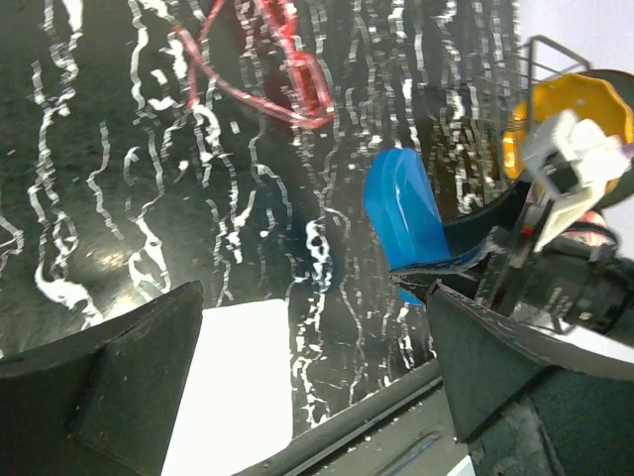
**Distance of point column 54, row 322 from the lens? Reply in plain English.**
Point column 54, row 322 sits 244 mm from the camera.

**the depth at point column 564, row 222? Reply in plain English.**
The camera's distance to point column 564, row 222 comes out to 238 mm.

**Check: point column 282, row 461 nearer than 200 mm to camera? (Y/N)**
N

**in the picture how much farther away point column 357, row 116 is than point column 264, row 17
Reply in plain English.**
Subtracting the depth of point column 264, row 17 from that of point column 357, row 116 gives 76 mm.

**Camera-wise, point column 226, row 181 or point column 37, row 98, which is closer? Reply in plain English.**
Of the two, point column 226, row 181 and point column 37, row 98, the one nearest the camera is point column 37, row 98.

**Please compute the straight-line distance between point column 37, row 98 and point column 564, row 222. Reply in plain English.**
Point column 564, row 222 lies at a distance from point column 37, row 98 of about 340 mm.

**How far would I have to move to get from point column 357, row 116 to point column 264, row 17 in a straight line? Reply in plain English.**
The segment joining point column 357, row 116 and point column 264, row 17 has a length of 138 mm.

